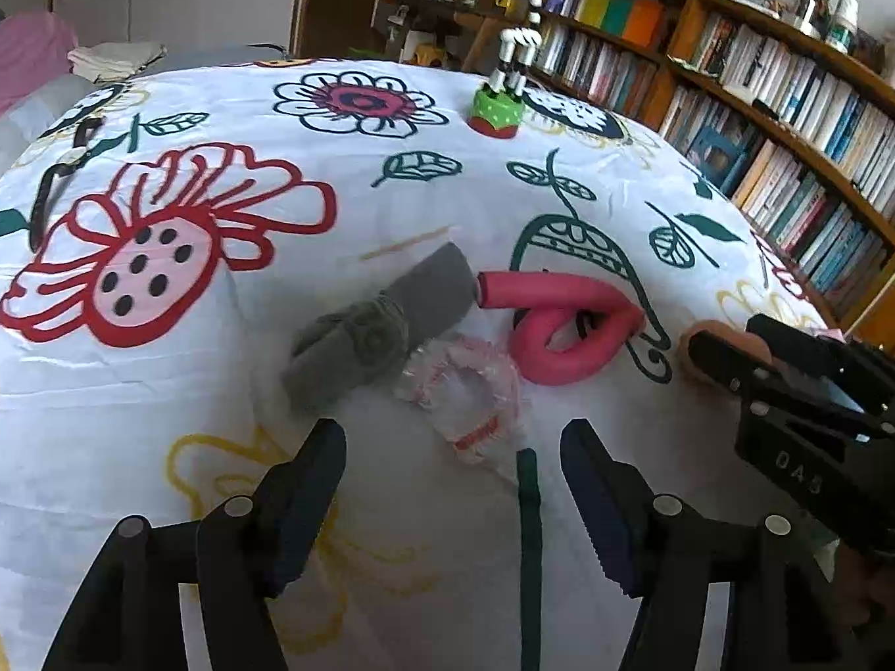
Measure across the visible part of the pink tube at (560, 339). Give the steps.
Physical size ≈ 4.6 cm
Opposite edges: (559, 385), (562, 274)
Size in pixels = √((562 − 559)² + (385 − 274)²) = 111 px
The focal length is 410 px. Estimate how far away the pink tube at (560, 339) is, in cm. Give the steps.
Distance = focal length × physical size ÷ size in pixels = 410 × 4.6 ÷ 111 = 17.0 cm
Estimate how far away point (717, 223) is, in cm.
34.1
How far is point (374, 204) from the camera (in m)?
0.210
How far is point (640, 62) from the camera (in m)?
1.011
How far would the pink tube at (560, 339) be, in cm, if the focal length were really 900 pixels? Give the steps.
Distance = focal length × physical size ÷ size in pixels = 900 × 4.6 ÷ 111 = 37.3 cm
